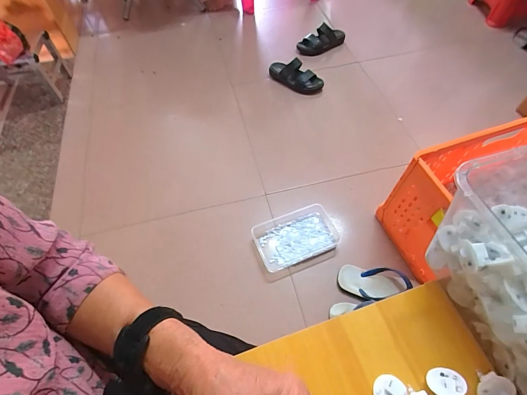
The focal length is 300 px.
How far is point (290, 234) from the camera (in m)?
0.894
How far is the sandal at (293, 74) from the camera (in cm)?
130.5
